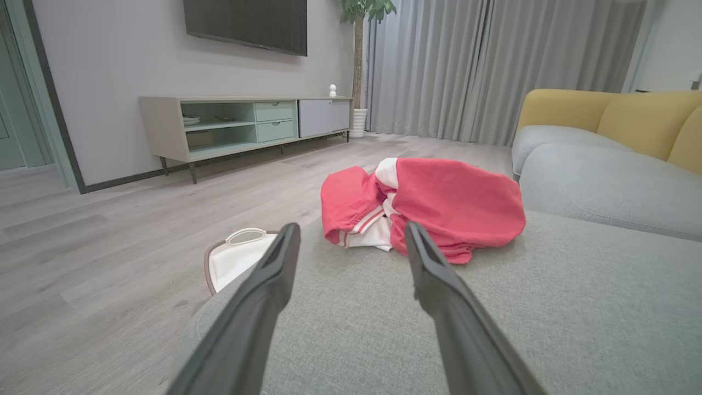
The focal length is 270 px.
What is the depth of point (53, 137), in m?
1.38
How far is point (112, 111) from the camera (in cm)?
148.3
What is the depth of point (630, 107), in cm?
170.9
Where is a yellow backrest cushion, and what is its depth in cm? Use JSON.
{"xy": [644, 117], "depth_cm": 149.2}
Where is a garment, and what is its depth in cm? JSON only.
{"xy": [462, 199], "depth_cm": 33.7}
